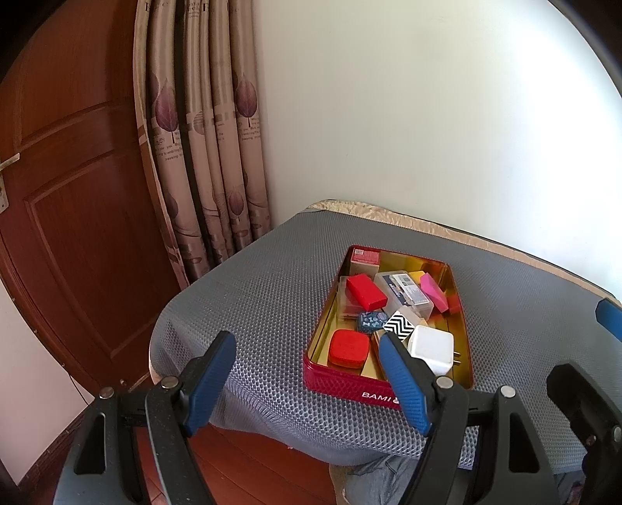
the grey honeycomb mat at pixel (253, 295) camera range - 38.3 cm
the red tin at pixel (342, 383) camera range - 21.4 cm
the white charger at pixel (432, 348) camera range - 21.6 cm
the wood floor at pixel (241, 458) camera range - 58.5 cm
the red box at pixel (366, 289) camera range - 32.5 cm
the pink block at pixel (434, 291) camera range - 32.8 cm
